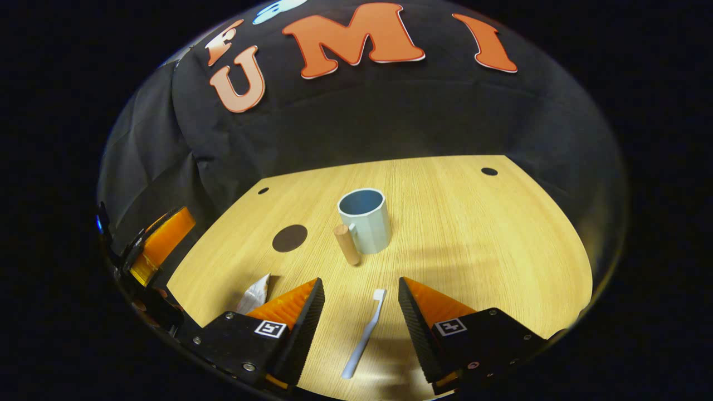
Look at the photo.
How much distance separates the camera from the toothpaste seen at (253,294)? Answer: 22.8 cm
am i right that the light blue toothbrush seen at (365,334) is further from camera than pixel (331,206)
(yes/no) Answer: no
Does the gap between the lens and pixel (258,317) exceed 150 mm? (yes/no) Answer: no
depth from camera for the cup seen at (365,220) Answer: 25.5 cm
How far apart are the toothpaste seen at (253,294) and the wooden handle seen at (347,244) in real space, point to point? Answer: 19.6 cm
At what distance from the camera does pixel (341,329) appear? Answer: 18.7 cm
